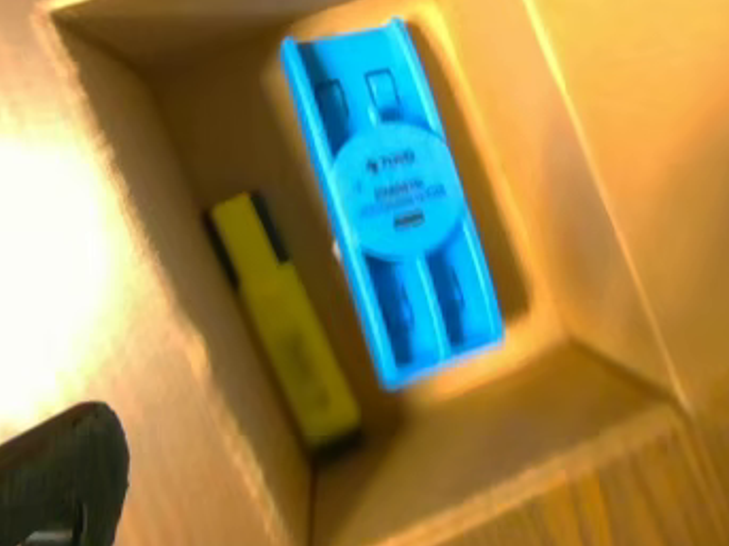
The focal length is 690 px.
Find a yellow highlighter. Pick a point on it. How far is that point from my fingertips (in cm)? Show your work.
Where the fingertips would meet: at (455, 456), depth ≈ 9.5 cm
Yellow highlighter: at (290, 332), depth ≈ 28.8 cm
Forward = object depth − fingertip depth = 28.8 − 9.5 = 19.3 cm
Right of the fingertips ≈ -7.0 cm
Down from the fingertips ≈ 1.9 cm
Straight-line distance = √(forward² + right² + down²) = √(19.3² + (-7.0)² + 1.9²) = 20.6 cm
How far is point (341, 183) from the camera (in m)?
0.267
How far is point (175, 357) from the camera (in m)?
0.295
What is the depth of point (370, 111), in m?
0.281
